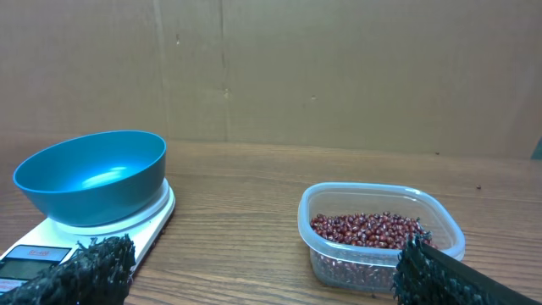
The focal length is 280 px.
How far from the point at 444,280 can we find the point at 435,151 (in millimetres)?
616

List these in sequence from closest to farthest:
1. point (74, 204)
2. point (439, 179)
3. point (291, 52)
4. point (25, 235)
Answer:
point (74, 204) → point (25, 235) → point (439, 179) → point (291, 52)

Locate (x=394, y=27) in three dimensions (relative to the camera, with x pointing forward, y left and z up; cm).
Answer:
(51.3, -23.5, 23.2)

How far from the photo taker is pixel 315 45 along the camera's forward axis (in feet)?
1.785

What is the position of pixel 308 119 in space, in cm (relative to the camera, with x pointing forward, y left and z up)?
(60.6, -8.8, 7.1)

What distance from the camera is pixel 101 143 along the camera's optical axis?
1.356 ft

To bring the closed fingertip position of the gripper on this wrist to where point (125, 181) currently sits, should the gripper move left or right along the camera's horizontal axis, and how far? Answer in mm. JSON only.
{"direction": "left", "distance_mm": 157}

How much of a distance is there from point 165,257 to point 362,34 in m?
0.505

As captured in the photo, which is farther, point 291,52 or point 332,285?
point 291,52

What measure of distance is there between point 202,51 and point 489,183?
602 millimetres

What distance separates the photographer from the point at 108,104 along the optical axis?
2.147 ft

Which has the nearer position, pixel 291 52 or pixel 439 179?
pixel 439 179

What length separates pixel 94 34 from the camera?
590 millimetres

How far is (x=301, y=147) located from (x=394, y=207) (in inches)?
11.97

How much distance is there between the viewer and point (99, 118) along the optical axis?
67.3 cm

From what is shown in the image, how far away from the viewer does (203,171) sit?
0.522 meters

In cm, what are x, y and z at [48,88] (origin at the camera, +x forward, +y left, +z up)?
(65.7, 53.0, 15.1)

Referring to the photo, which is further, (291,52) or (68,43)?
(68,43)

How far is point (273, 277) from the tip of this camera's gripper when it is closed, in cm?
23.6

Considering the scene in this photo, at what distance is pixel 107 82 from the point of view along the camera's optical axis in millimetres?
631

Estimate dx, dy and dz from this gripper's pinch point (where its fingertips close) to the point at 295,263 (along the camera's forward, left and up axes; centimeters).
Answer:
(23.0, -3.1, -9.7)

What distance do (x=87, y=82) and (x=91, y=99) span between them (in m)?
0.040

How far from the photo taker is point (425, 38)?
1.683 ft

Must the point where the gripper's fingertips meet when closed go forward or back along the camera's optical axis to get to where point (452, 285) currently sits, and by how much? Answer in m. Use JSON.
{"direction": "back", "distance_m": 0.026}

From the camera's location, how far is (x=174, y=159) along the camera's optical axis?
0.567 meters

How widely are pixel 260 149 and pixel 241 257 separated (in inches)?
12.15

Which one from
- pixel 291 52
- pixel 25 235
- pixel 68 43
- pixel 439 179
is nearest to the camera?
pixel 25 235
